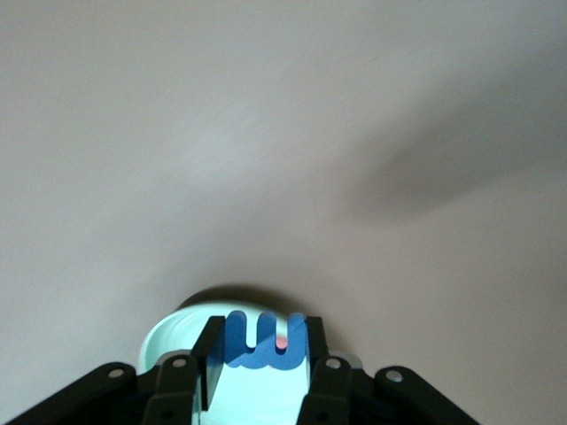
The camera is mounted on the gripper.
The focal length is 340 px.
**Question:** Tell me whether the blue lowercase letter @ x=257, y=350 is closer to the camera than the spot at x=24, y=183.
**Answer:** Yes

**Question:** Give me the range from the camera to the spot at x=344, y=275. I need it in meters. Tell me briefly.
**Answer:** About 0.283 m.

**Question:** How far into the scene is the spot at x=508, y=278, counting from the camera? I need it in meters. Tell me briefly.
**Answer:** It's 0.254 m away.

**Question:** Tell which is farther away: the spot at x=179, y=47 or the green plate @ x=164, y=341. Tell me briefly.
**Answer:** The green plate @ x=164, y=341, it's more distant.

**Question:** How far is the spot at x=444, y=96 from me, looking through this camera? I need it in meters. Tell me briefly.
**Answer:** It's 0.220 m away.

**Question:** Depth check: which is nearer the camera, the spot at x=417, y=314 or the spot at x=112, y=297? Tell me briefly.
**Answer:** The spot at x=417, y=314, it seems.

